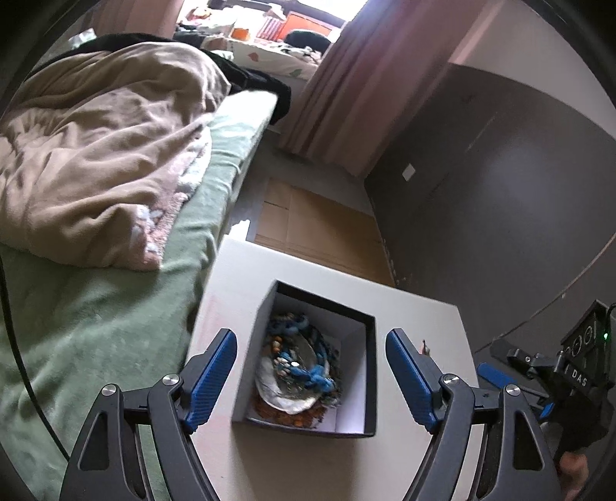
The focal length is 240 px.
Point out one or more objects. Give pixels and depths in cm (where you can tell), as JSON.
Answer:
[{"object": "black jewelry box", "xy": [368, 370], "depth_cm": 19.0}, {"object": "dark wall", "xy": [501, 200], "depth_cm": 62.8}, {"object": "rumpled beige blanket", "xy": [96, 162]}, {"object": "green sheet", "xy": [88, 328]}, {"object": "pale shell-shaped dish", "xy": [284, 397], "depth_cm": 16.4}, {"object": "white table", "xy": [308, 466], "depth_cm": 15.6}]

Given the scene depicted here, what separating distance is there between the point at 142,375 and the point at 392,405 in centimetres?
26.1

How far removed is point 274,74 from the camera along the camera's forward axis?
109.1 centimetres

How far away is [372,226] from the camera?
4.463 ft

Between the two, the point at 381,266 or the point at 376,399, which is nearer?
the point at 376,399

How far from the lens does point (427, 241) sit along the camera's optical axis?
0.97 meters

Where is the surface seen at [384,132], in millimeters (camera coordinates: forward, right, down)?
(1305, 482, -876)

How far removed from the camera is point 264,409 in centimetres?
16.1

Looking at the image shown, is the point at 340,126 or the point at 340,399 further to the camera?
the point at 340,126

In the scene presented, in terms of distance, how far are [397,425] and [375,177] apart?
1.59 m

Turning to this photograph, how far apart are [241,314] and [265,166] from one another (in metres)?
1.23

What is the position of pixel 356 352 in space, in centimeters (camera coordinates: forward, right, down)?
(21.8, 4.5, 8.2)

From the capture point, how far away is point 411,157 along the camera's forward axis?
1.19 m

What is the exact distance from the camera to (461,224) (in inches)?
31.41

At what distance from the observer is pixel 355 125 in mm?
1295

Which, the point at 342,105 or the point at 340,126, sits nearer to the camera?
the point at 342,105

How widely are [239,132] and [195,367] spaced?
0.56m

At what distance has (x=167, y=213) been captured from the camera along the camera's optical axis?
9.64 inches
